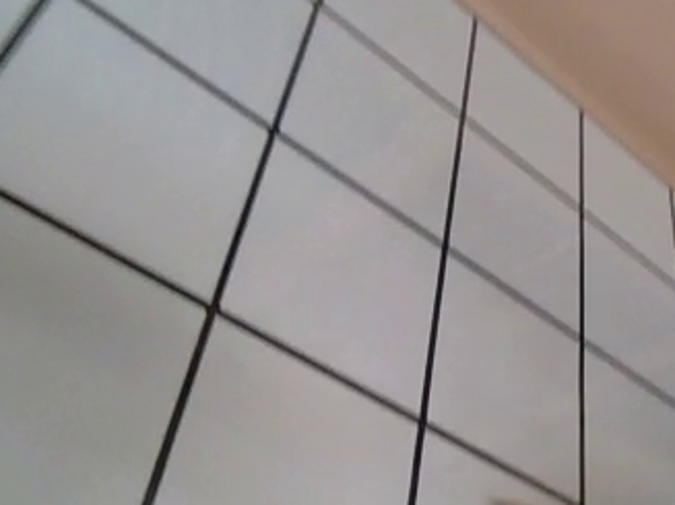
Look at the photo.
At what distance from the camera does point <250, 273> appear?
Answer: approximately 31.8 centimetres
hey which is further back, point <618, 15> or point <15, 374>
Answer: point <618, 15>
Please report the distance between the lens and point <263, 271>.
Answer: approximately 32.2 centimetres
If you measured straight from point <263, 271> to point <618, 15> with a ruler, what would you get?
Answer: approximately 34.8 centimetres
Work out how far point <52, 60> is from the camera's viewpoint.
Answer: approximately 31.3 centimetres
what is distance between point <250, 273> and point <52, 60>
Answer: approximately 10.3 centimetres
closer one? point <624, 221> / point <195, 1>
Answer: point <195, 1>
